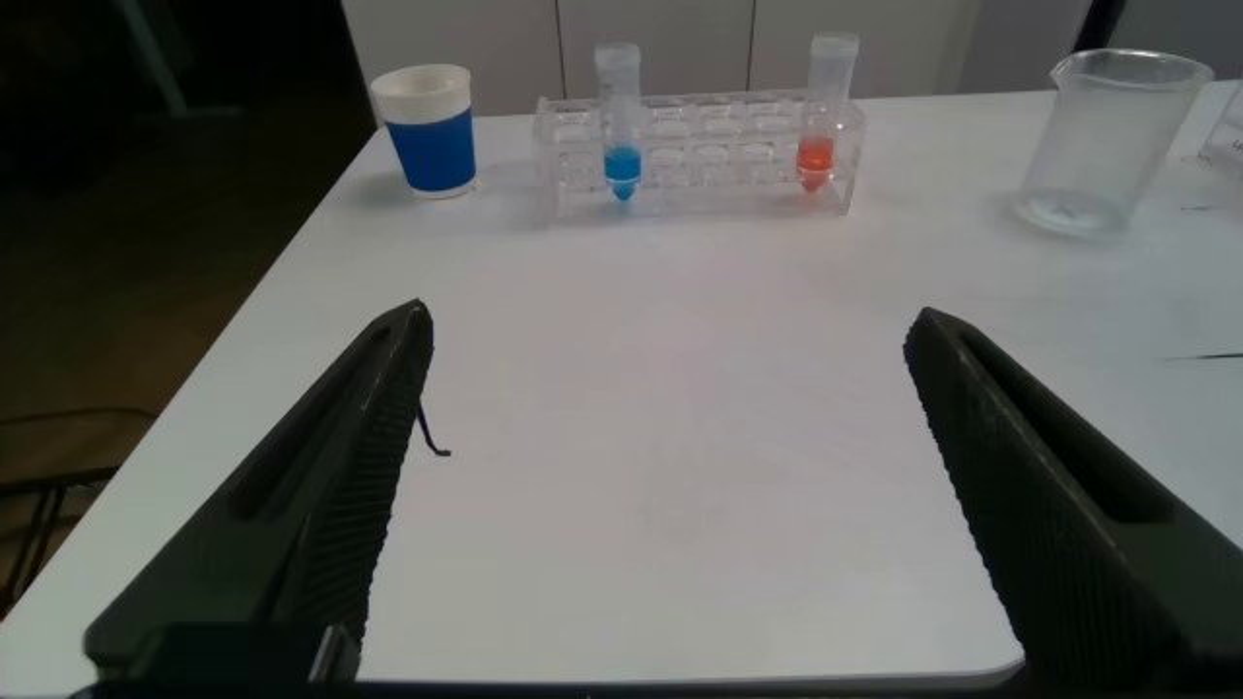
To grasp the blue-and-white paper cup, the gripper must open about 2.5 in.
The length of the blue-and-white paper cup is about 4.1 in.
